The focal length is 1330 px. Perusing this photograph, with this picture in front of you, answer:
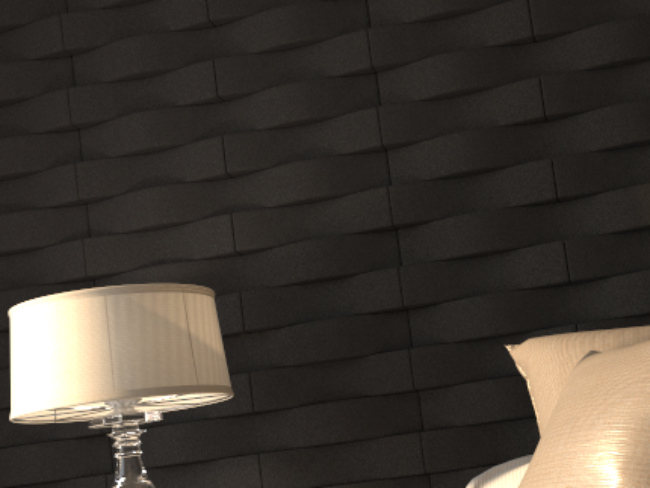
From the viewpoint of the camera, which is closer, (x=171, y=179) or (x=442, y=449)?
(x=442, y=449)

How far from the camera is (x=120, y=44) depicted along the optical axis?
346cm

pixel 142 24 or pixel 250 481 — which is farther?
pixel 142 24

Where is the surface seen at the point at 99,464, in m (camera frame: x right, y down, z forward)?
(-0.57, 0.56, 3.35)

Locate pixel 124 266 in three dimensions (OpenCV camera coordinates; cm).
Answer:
(-50, 6, 339)

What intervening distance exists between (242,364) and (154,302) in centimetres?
67

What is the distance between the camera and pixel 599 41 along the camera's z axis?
3144 millimetres

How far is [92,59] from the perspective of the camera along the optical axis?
351 centimetres

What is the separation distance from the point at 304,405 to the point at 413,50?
0.91 metres

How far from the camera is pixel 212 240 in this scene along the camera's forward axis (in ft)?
10.9

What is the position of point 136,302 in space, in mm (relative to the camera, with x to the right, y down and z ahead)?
(-372, 118, 2647)

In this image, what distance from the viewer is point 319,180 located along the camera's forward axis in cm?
327

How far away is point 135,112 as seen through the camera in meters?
3.46

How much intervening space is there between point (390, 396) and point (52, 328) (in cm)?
90

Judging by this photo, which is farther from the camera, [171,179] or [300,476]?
[171,179]

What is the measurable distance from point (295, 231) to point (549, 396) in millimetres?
990

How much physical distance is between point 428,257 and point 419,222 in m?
0.09

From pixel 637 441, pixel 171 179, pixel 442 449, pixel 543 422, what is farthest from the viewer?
pixel 171 179

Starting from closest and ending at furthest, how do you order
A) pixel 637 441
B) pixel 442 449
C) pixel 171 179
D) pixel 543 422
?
pixel 637 441 < pixel 543 422 < pixel 442 449 < pixel 171 179

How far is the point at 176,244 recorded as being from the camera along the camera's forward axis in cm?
338

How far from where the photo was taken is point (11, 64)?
3535mm

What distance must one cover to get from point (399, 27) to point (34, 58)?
977 mm

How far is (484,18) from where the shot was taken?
325 centimetres
